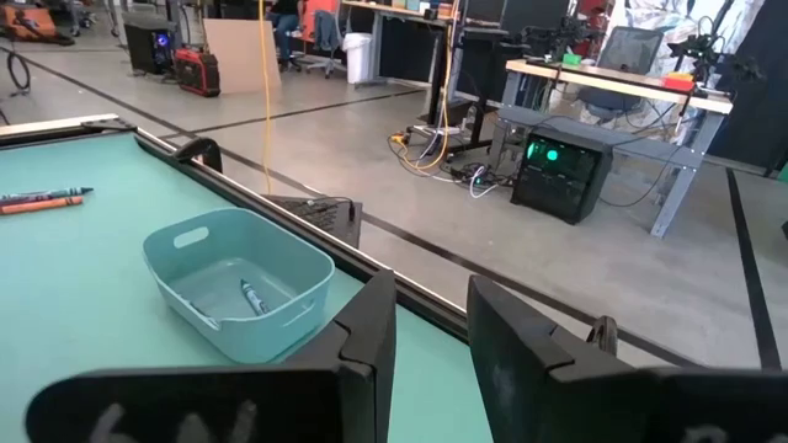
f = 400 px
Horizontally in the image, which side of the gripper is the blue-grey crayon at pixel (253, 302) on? Left.
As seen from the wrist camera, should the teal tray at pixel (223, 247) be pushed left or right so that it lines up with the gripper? Right.
